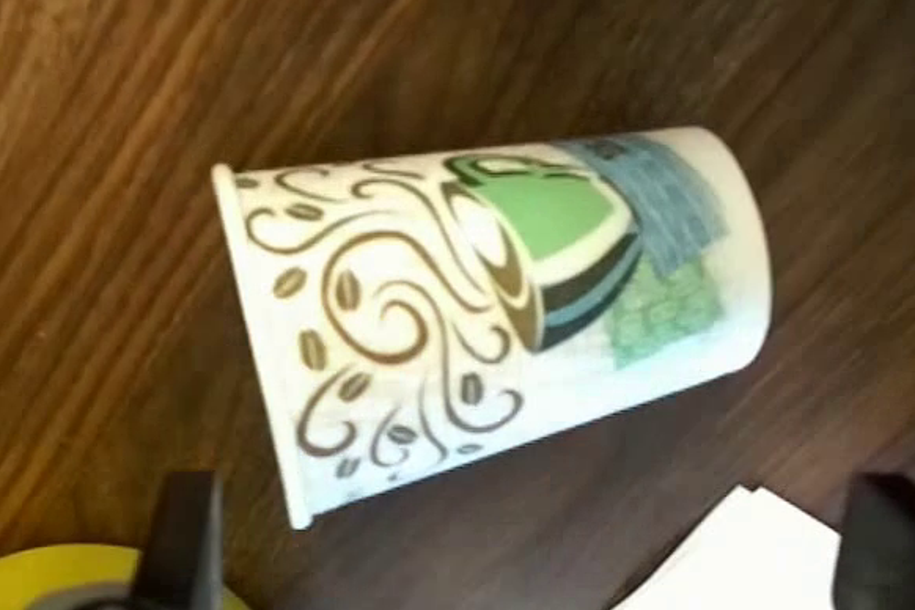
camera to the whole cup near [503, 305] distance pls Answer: Close to 9 inches.
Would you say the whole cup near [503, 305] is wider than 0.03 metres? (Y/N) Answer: Y.
